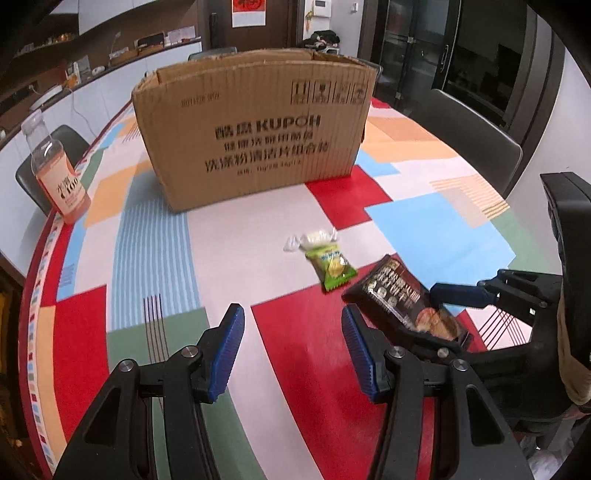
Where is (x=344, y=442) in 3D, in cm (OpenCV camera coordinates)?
(3.7, 13.8, 11.7)

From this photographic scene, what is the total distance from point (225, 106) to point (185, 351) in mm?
182

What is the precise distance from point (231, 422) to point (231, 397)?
20mm

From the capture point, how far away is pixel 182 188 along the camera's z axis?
0.211m

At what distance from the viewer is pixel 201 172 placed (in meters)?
0.205

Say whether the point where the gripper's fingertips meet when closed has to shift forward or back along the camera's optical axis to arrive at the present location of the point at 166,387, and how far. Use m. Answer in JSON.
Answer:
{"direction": "back", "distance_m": 0.075}

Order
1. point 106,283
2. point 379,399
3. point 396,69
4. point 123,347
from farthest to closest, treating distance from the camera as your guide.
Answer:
1. point 396,69
2. point 106,283
3. point 123,347
4. point 379,399

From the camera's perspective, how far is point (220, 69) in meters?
0.129

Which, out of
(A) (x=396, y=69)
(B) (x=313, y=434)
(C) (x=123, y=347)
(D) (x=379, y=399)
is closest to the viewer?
(D) (x=379, y=399)

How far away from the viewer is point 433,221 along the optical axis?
25.0cm

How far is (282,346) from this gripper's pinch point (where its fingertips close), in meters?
0.050

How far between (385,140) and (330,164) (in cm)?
20.3

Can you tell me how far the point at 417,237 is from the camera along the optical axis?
231mm

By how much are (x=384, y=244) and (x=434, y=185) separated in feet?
0.591

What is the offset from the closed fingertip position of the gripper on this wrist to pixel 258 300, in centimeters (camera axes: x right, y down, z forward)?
(-2.8, 0.6, 5.3)

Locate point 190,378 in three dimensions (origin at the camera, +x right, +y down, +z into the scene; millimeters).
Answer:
(-36, 44, 64)

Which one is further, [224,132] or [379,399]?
[224,132]

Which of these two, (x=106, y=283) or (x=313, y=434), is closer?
(x=313, y=434)

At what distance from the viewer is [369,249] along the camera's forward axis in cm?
21.9

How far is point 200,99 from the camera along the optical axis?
14.4 cm

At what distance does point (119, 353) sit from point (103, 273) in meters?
0.098

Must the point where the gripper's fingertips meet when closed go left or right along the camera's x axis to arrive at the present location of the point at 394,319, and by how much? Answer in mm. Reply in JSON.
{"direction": "right", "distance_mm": 80}

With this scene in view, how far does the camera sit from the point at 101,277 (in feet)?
0.602

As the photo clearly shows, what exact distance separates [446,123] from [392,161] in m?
0.397

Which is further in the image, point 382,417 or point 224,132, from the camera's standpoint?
point 224,132

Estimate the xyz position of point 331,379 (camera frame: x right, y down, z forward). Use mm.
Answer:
(29, 95, 148)

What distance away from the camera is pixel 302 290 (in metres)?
0.191
